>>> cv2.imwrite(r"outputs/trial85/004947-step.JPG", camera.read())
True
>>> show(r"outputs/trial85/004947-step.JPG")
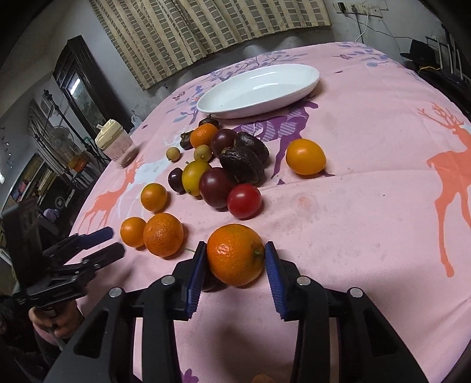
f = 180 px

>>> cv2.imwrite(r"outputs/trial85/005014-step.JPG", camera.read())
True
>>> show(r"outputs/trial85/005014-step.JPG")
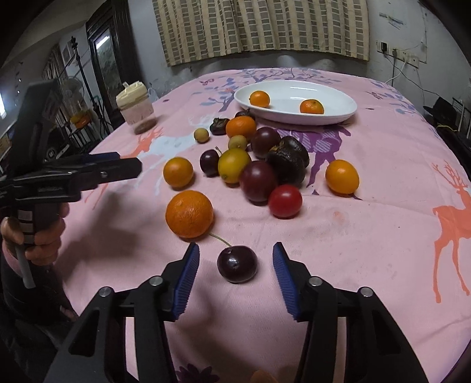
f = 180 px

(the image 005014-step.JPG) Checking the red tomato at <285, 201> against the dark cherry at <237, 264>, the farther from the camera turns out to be the red tomato.
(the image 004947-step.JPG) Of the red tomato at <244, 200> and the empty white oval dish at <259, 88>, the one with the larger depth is the empty white oval dish.
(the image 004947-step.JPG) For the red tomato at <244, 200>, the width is 3 cm.
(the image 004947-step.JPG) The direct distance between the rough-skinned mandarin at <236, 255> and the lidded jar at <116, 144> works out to 42 cm.
